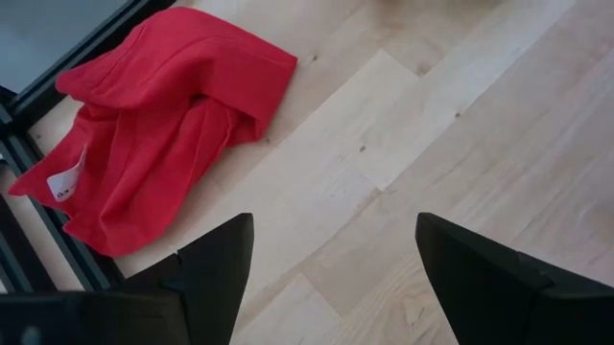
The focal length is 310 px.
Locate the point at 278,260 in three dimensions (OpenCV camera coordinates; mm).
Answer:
(-25, 69, 253)

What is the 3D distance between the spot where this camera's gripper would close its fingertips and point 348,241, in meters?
0.145

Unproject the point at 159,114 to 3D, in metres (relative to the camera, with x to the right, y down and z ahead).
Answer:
(-0.127, -0.052, 0.263)

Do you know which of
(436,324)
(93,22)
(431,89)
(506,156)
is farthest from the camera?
(93,22)

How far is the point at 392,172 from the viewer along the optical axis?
257mm

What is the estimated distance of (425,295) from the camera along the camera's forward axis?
23.1cm

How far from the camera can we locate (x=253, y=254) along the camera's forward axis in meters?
0.258

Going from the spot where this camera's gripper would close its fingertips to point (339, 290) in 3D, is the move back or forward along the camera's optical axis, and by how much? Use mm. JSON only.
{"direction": "forward", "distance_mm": 131}

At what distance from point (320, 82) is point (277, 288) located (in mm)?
184

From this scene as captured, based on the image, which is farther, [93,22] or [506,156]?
[93,22]

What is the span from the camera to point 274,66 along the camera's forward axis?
277 millimetres

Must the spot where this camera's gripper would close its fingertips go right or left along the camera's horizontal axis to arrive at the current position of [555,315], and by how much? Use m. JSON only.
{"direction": "right", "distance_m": 0.033}

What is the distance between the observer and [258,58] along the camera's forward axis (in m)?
0.267

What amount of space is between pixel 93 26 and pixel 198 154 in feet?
0.839

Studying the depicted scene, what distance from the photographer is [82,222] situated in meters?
0.263

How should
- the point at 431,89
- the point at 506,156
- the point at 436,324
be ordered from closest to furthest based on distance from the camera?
the point at 436,324 → the point at 506,156 → the point at 431,89

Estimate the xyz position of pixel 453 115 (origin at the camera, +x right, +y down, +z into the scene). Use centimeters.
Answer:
(12.2, -5.1, 26.1)

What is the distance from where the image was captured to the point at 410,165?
10.10 inches

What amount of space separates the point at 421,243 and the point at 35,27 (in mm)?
501

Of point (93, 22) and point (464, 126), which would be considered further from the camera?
point (93, 22)

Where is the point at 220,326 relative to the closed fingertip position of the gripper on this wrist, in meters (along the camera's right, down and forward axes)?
(-0.032, 0.019, -0.032)

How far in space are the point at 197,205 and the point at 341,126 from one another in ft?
0.477

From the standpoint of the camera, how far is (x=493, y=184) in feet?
0.797

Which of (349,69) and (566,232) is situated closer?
(566,232)

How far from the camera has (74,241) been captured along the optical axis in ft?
0.868

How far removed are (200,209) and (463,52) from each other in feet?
0.893

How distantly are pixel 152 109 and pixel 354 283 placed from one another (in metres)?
0.218
